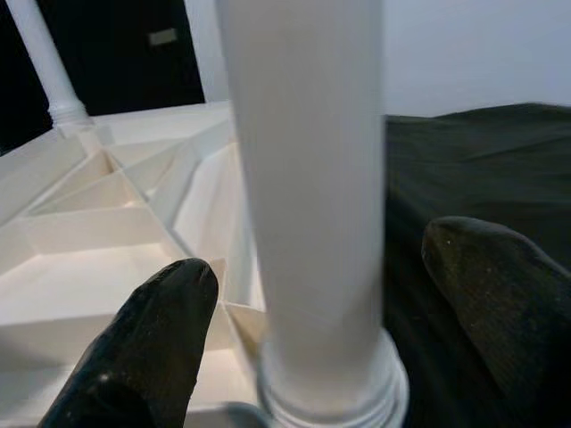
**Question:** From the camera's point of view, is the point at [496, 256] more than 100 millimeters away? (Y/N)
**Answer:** N

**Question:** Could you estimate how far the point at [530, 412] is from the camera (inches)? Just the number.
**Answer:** 2.5

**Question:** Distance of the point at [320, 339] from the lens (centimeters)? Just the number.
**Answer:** 10.7

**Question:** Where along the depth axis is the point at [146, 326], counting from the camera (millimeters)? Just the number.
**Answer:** 67

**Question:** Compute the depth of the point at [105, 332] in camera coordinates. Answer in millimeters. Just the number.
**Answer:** 66

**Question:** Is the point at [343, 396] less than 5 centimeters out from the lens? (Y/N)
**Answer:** N

